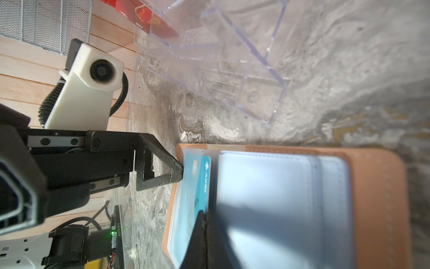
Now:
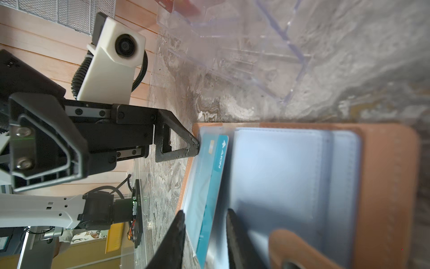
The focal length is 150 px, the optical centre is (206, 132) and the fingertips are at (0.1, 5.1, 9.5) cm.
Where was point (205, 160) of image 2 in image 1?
[190, 183]
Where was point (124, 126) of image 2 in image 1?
[100, 154]
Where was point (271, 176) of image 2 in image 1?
[263, 203]
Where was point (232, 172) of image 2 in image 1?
[221, 198]
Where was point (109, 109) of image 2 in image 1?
[82, 136]
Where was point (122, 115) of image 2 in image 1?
[98, 142]
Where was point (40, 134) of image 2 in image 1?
out of view
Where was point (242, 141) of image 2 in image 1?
[228, 165]
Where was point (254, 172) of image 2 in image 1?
[244, 198]
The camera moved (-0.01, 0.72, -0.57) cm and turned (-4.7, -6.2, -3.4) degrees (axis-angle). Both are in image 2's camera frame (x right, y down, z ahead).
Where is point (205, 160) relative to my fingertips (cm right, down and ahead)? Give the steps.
In image 1: (190, 183)
Lens distortion: small, but non-square pixels can throw off triangulation
Depth by eye ≈ 13.4 cm
Right of the camera ≈ -0.1 cm
Down from the camera ≈ 2.3 cm
Offset = (right, down, depth) − fingertips = (-0.1, 2.3, 13.4) − (0.1, 5.1, 9.5) = (-0.2, -2.8, 3.9) cm
Between the fingers? no
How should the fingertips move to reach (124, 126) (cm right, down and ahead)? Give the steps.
In image 1: (100, 154)
Lens distortion: small
Corrected for the turn = (100, 154) rotated by (4.7, 6.2, 3.4) degrees = (123, 135)
Shift in y = 135 − 126 = 9 px, too small to triangulate
Depth by eye ≈ 15.6 cm
Right of the camera = (x − centre x) × depth / focal length = (124 − 206) × 15.6 / 150 = -8.5 cm
Down from the camera = (y − centre y) × depth / focal length = (126 − 132) × 15.6 / 150 = -0.6 cm
Offset = (right, down, depth) − fingertips = (-8.5, -0.6, 15.6) − (0.1, 5.1, 9.5) = (-8.6, -5.7, 6.1) cm
Between the fingers? no
